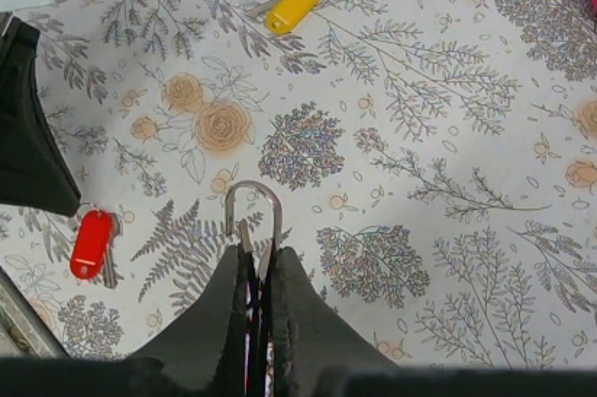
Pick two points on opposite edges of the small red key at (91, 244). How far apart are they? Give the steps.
Actual span ~ 4.7 cm
Edge pixels: (84, 278), (100, 210)
Apparent span = sqrt((100 - 84)**2 + (278 - 210)**2) = 70 px
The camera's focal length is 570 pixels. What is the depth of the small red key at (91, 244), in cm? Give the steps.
Depth = focal length * actual span / apparent span = 570 * 4.7 / 70 = 38.3 cm
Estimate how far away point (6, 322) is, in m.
0.388
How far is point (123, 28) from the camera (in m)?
0.436
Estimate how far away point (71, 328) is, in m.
0.380
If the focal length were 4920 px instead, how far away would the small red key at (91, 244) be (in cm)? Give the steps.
Depth = focal length * actual span / apparent span = 4920 * 4.7 / 70 = 330.3 cm
